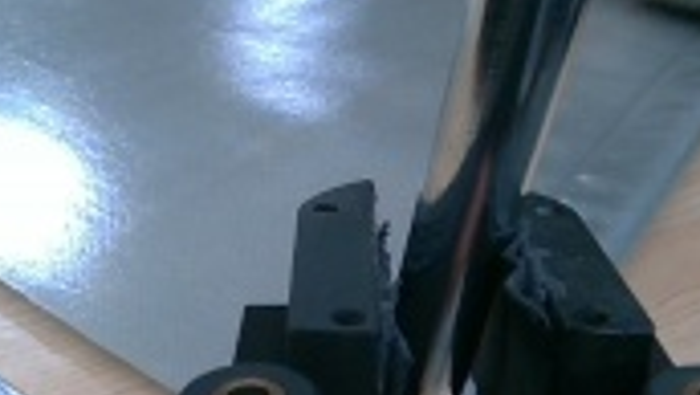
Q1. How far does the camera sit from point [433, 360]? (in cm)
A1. 9.4 centimeters.

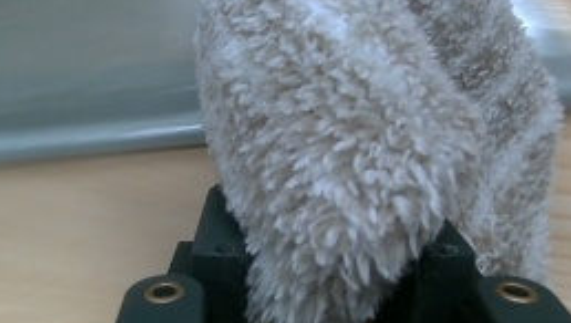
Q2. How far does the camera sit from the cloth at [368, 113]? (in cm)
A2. 7.8 centimeters.

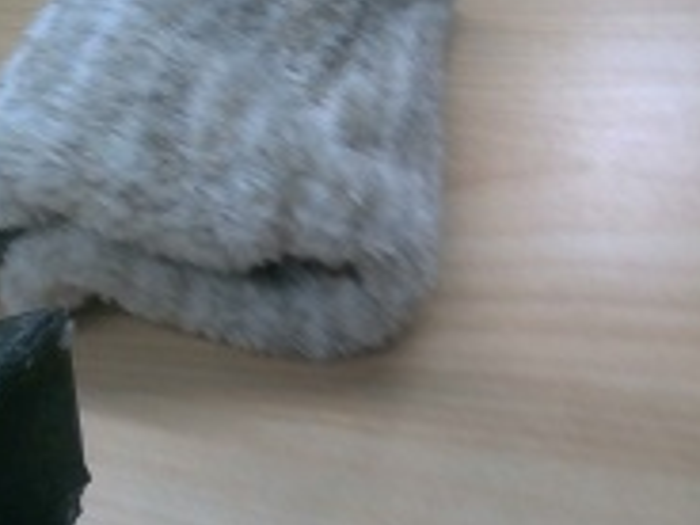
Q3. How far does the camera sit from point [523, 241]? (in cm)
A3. 19.1 centimeters.

